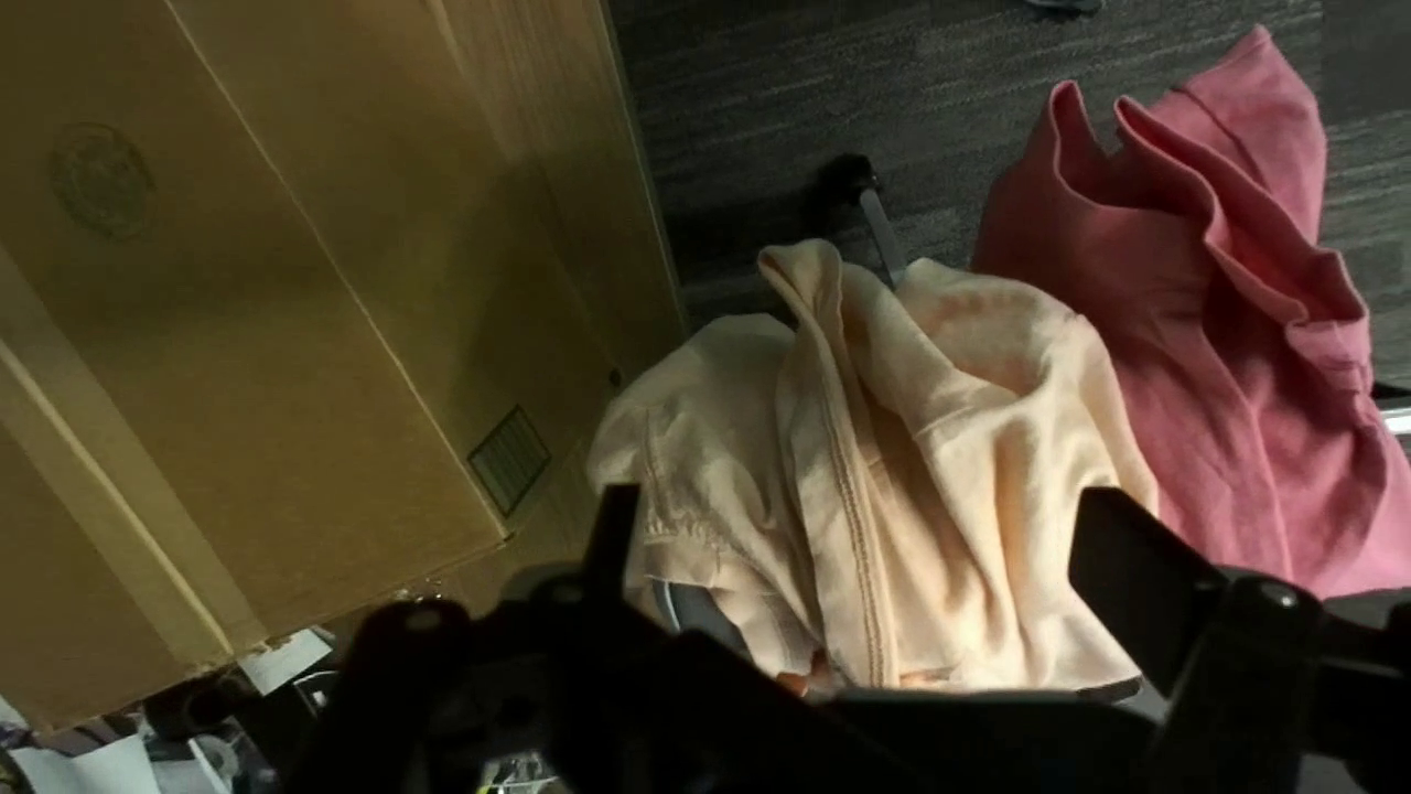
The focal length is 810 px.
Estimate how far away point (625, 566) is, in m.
0.127
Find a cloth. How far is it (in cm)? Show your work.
Location: (864, 453)
Endpoints: (596, 436), (1154, 498)
Size in the image = sqrt((1154 - 596)^2 + (498 - 436)^2) = 561 px
Physical size ≈ 20.0 cm
Distance from the camera = focal length * physical size / size in the image = 810 * 20.0 / 561 = 28.9 cm
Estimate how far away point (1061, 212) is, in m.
0.284
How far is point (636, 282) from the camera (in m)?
0.621
